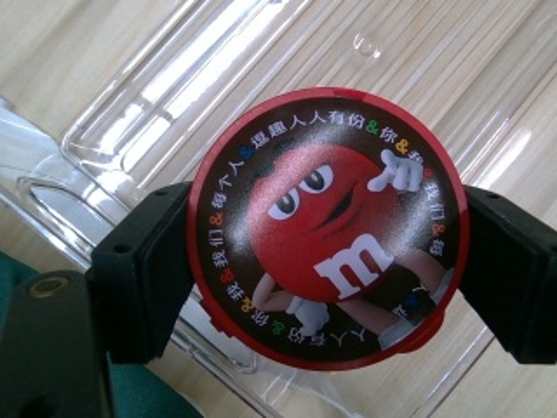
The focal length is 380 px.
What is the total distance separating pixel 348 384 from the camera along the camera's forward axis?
172mm

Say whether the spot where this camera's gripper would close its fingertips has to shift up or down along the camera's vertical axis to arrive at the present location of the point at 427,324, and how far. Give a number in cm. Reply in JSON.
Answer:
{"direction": "down", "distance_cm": 2.1}

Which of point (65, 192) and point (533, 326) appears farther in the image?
point (65, 192)

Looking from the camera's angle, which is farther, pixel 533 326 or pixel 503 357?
pixel 503 357

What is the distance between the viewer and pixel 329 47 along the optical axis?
176 mm

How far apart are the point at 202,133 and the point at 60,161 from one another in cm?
6.3

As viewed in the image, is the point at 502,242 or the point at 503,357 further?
the point at 503,357

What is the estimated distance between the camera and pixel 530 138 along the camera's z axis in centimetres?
17.7

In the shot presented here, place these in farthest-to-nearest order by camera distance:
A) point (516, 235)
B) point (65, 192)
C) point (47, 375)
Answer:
point (65, 192)
point (516, 235)
point (47, 375)

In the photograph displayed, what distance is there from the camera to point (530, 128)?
0.18m

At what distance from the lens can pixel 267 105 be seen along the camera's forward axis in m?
0.08

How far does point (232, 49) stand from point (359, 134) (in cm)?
12.3

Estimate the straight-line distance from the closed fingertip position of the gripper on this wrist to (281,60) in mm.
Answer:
97

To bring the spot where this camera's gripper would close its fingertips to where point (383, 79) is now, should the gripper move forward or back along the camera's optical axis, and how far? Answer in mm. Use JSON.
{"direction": "forward", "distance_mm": 65}

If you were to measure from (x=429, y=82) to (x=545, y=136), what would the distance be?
6.4cm

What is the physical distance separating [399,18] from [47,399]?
193 mm

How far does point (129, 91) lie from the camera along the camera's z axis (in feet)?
0.57

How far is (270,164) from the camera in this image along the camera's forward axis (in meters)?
0.07

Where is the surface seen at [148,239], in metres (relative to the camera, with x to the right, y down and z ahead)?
(-0.025, 0.006, 0.073)

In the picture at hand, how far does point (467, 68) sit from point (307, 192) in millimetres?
149

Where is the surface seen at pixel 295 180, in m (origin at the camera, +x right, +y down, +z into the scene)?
(0.003, -0.006, 0.074)

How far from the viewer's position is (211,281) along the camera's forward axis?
77 mm

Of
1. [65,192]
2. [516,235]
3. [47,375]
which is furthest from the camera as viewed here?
[65,192]

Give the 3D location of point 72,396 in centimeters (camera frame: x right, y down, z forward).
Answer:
(-2.5, 2.3, 4.7)

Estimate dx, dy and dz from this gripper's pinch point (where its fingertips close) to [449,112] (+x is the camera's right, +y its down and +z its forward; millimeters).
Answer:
(66, -48, 65)

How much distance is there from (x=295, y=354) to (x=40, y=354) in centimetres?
4.3

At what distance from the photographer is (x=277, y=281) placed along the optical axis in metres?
0.07
